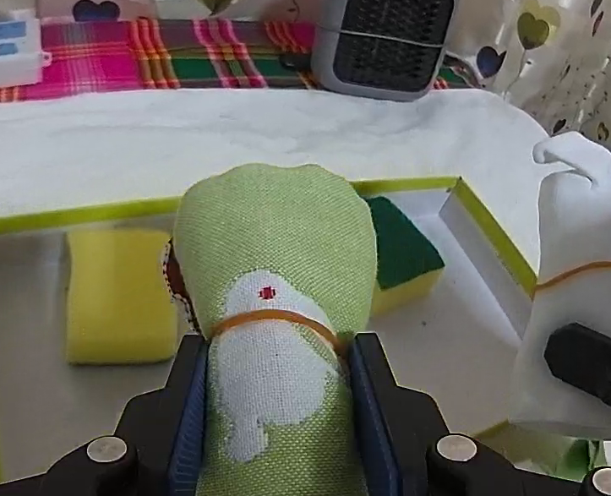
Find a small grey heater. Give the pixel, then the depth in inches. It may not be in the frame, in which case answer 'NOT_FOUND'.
(384, 26), 16 inches
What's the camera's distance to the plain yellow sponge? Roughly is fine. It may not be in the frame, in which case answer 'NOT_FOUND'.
8 inches.
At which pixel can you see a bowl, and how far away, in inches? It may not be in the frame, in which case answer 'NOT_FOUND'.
NOT_FOUND
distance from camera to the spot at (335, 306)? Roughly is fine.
5 inches.
